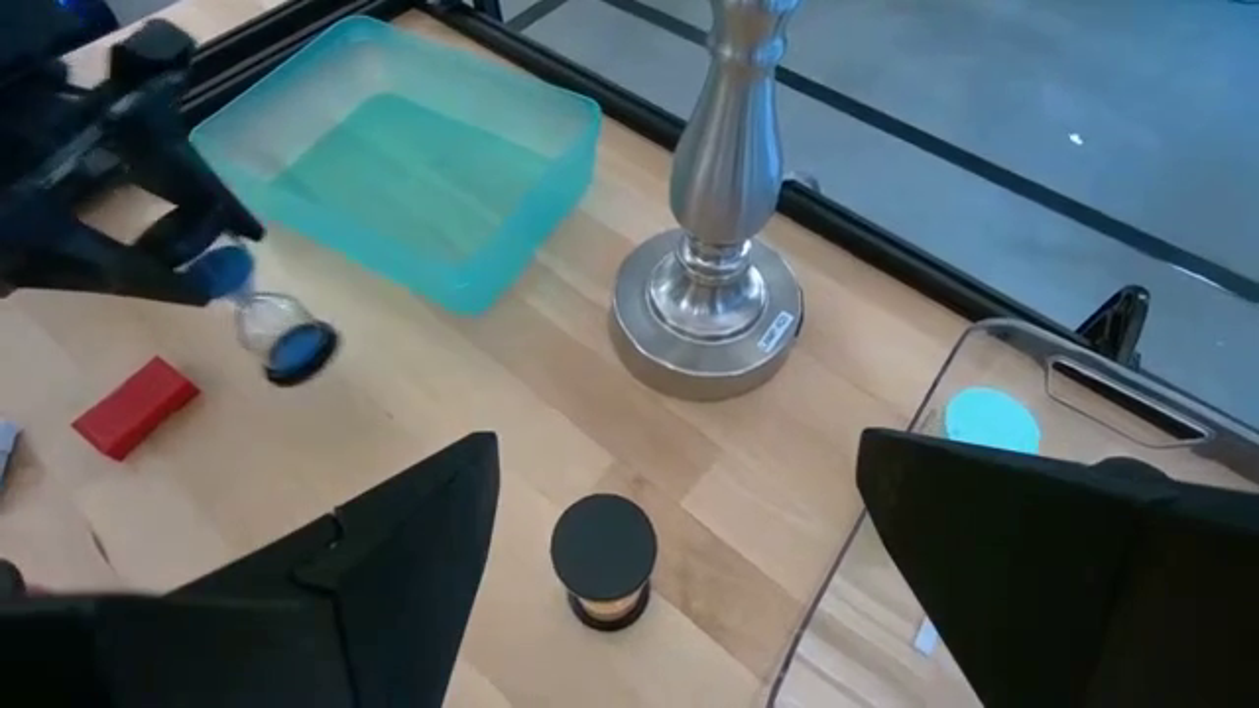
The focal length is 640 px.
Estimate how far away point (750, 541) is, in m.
0.377
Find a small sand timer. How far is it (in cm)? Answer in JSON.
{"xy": [266, 311], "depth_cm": 34.9}
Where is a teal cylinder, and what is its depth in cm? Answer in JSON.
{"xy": [992, 417], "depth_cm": 30.7}
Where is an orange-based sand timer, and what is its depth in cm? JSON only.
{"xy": [602, 561], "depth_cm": 27.6}
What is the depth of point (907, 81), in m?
1.903
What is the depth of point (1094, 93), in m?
1.864
